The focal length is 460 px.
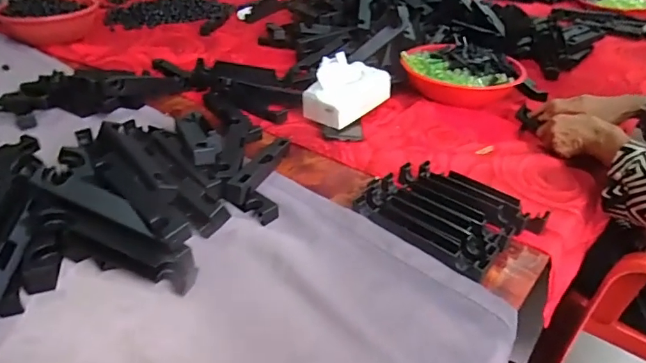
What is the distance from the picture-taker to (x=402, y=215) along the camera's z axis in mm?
638

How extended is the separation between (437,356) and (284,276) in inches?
7.76

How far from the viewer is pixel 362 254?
0.584m

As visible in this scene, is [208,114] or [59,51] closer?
[208,114]

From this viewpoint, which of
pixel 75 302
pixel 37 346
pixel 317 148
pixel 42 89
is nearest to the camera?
pixel 37 346

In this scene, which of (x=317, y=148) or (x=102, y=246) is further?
(x=317, y=148)

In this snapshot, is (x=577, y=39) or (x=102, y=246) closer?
(x=102, y=246)

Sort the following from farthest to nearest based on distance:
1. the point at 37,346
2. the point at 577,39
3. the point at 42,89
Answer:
1. the point at 577,39
2. the point at 42,89
3. the point at 37,346

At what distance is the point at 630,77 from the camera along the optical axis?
3.968ft

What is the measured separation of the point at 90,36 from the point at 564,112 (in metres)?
1.366

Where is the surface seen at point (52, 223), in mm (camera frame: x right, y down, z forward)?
(-327, 51, 557)

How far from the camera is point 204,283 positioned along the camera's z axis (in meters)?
0.551

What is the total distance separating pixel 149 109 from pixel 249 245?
501mm

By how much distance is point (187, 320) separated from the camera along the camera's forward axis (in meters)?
0.515

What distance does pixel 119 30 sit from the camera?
1491mm

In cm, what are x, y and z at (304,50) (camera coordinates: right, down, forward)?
(-4.9, -34.3, 120.1)

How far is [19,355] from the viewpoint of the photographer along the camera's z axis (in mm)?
479

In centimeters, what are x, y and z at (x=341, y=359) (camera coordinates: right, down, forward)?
(1.9, 18.1, 46.9)

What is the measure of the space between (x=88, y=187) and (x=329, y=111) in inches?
17.07

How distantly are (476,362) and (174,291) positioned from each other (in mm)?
346

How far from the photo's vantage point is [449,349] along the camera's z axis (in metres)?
0.475

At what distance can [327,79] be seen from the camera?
844mm

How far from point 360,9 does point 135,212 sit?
90.5cm
